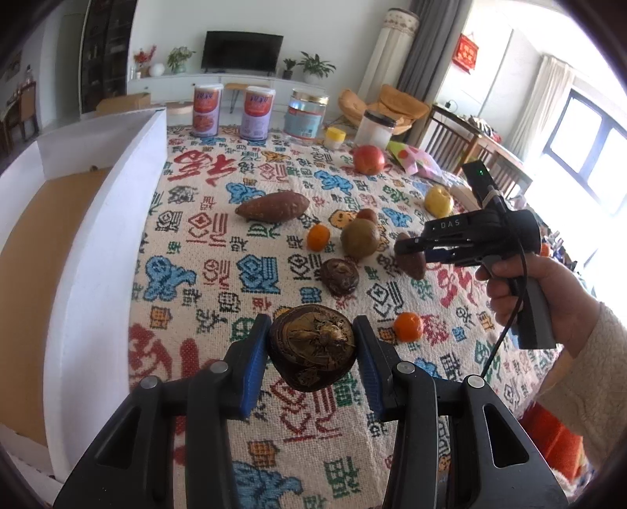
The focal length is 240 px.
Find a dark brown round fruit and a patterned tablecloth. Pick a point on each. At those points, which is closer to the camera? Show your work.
Dark brown round fruit: pixel (312, 348), depth ≈ 9.5 cm
Patterned tablecloth: pixel (220, 251), depth ≈ 26.1 cm
Compare the depths: 9.5 < 26.1
Closer to the camera: dark brown round fruit
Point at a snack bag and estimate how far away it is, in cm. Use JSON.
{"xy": [412, 156], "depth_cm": 54.7}
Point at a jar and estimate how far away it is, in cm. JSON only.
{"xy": [305, 117], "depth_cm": 47.2}
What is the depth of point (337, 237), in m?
0.327
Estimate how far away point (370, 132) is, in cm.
52.5
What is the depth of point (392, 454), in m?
0.152
